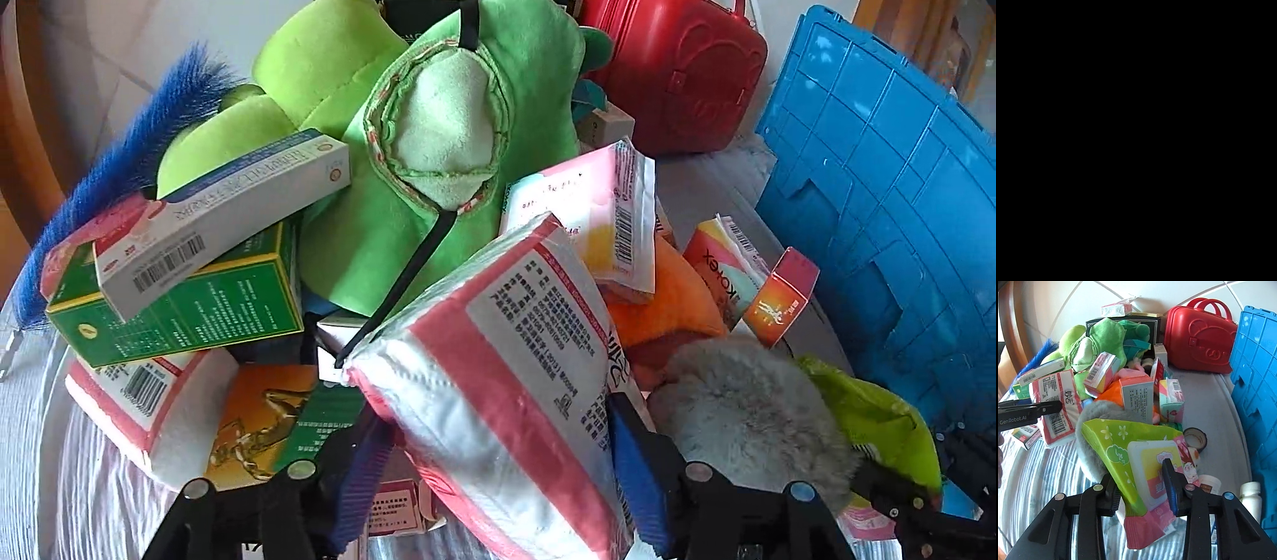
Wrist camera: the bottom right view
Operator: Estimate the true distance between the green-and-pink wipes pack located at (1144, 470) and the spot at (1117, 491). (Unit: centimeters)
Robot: 3.1 centimeters
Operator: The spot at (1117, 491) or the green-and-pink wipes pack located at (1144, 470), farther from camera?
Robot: The green-and-pink wipes pack located at (1144, 470)
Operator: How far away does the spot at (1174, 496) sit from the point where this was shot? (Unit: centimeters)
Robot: 6.9 centimeters
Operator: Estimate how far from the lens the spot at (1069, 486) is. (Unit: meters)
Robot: 0.199 meters
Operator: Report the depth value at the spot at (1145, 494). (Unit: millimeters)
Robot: 93 millimeters
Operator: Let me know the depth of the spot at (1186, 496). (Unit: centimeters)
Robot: 6.9 centimeters
